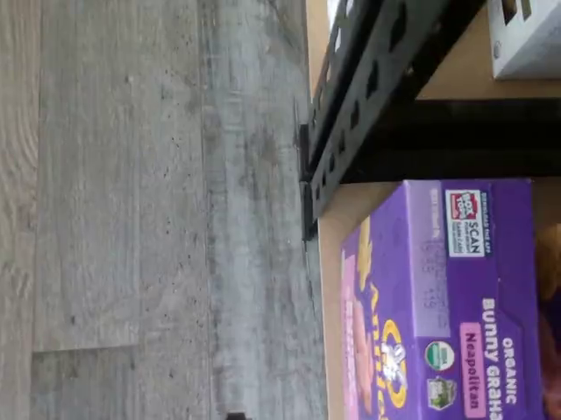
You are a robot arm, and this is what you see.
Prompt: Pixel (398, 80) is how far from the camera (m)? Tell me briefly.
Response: About 0.17 m from the camera.

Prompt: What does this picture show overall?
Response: It is a downward view of a grey plank floor beside a black-framed shelving unit that holds a purple box of organic bunny grahams and other items.

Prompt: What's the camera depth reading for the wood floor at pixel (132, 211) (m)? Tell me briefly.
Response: About 0.46 m from the camera.

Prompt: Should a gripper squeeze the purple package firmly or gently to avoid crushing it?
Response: Gently

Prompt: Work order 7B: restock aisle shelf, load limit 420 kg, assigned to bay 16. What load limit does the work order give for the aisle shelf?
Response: The work order gives a load limit of 420 kg.

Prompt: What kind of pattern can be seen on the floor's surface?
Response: The floor has a wood-grain pattern laid out in long planks.

